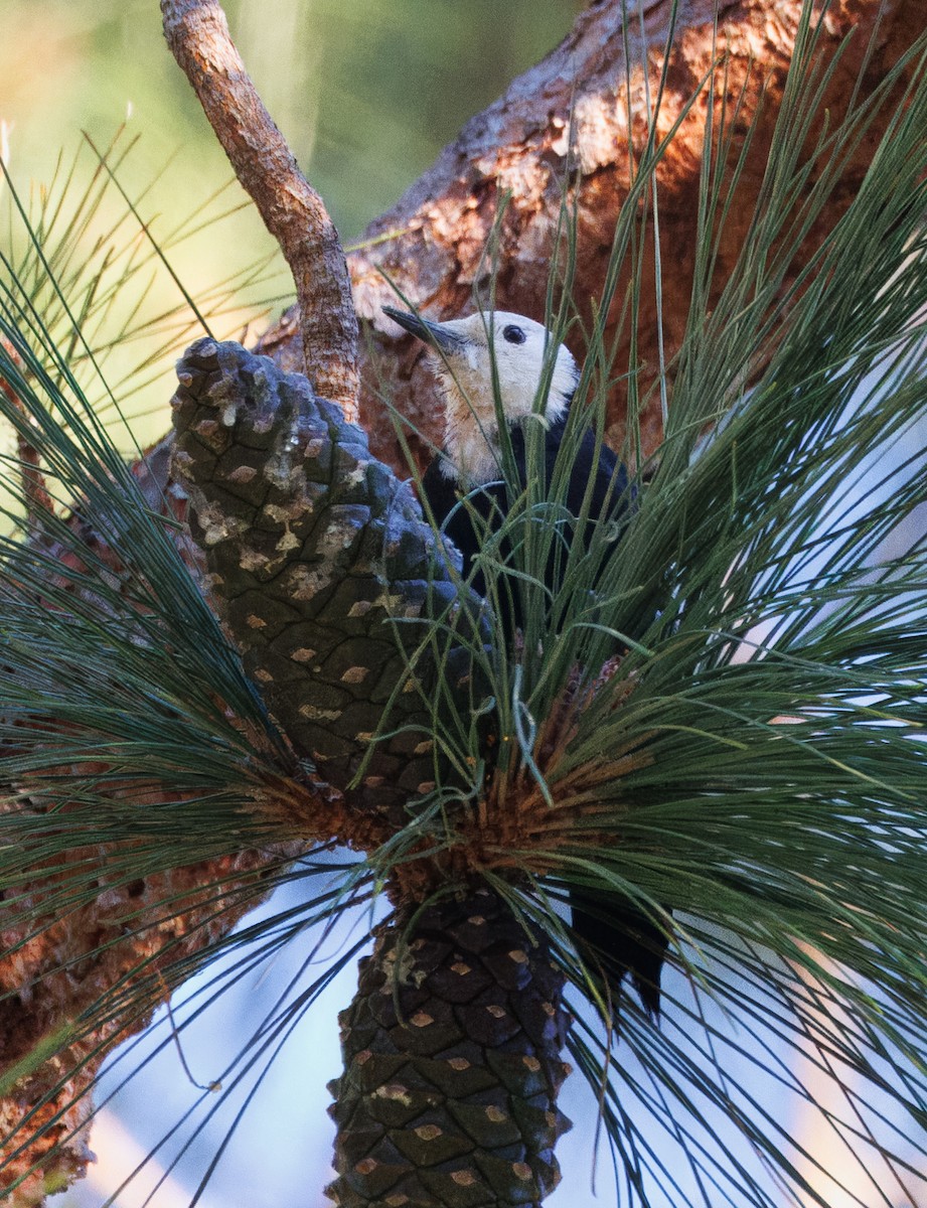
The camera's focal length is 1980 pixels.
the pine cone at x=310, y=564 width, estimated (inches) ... 2.4
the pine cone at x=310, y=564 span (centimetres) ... 14.0
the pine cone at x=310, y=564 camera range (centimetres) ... 54.6
